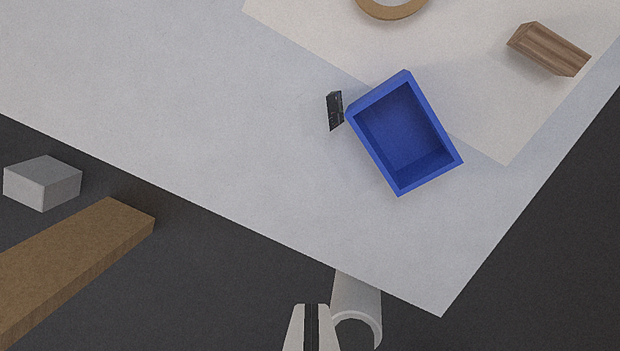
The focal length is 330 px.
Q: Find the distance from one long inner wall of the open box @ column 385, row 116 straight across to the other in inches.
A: 2.6
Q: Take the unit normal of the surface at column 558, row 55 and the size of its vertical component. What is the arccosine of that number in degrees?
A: 0
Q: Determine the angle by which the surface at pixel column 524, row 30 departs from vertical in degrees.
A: 1
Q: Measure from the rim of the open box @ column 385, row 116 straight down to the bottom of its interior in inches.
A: 2.7
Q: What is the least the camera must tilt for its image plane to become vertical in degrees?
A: 68
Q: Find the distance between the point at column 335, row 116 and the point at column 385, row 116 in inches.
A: 2.6
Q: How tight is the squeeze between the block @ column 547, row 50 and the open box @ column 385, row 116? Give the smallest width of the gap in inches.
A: 4.2
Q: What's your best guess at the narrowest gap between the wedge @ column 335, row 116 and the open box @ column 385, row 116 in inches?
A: 0.3
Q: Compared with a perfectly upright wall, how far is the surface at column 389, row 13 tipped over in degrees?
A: 90
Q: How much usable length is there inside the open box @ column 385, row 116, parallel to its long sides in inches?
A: 4.0
